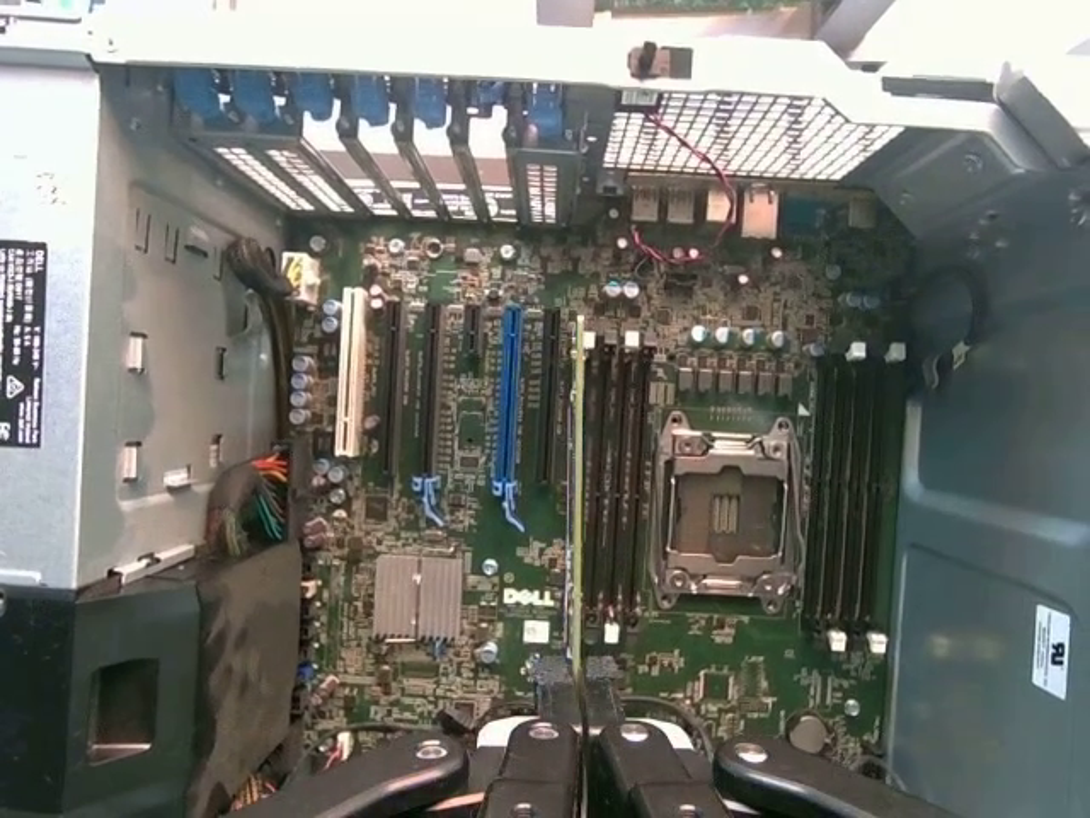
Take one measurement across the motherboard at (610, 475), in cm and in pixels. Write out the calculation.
Actual size: about 30.4 cm
Edge pixels: (316, 466), (896, 485)
Size in the image = sqrt((896 - 316)^2 + (485 - 466)^2) = 580 px
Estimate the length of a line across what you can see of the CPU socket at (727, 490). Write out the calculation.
Actual size: about 8.4 cm
Edge pixels: (722, 595), (730, 433)
Size in the image = sqrt((730 - 722)^2 + (595 - 433)^2) = 162 px
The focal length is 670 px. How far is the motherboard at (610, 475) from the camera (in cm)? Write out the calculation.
Depth = focal length * actual size / size in the image = 670 * 30.4 / 580 = 35.1 cm
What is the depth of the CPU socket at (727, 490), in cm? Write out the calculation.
Depth = focal length * actual size / size in the image = 670 * 8.4 / 162 = 34.7 cm
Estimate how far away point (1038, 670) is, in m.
0.25
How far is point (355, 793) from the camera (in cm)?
7.5
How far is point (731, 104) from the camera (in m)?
0.24
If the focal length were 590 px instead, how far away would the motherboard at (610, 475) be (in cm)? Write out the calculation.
Depth = focal length * actual size / size in the image = 590 * 30.4 / 580 = 30.9 cm
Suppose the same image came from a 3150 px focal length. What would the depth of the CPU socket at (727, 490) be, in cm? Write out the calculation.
Depth = focal length * actual size / size in the image = 3150 * 8.4 / 162 = 163.3 cm
